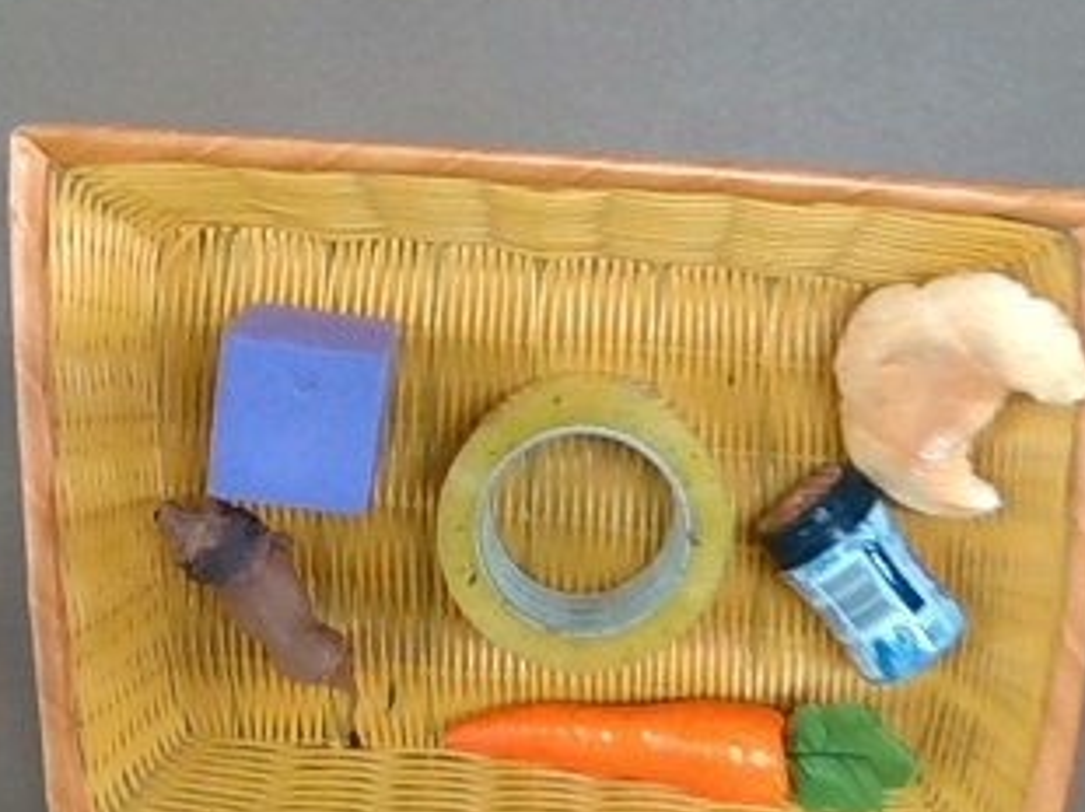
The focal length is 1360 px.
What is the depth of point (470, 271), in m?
0.534
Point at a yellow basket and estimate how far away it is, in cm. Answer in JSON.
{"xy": [519, 264], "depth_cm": 53.2}
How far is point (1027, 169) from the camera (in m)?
0.532
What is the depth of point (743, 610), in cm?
56.4
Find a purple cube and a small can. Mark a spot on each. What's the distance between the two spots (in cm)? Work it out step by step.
Purple cube: at (302, 400), depth ≈ 49.2 cm
Small can: at (831, 533), depth ≈ 51.8 cm
Offset in the image plane ≈ 20.3 cm
Depth offset = 51.8 − 49.2 = 2.6 cm
Distance = √(offset in the image plane² + depth offset²) = √(20.3² + 2.6²) = 20.5 cm
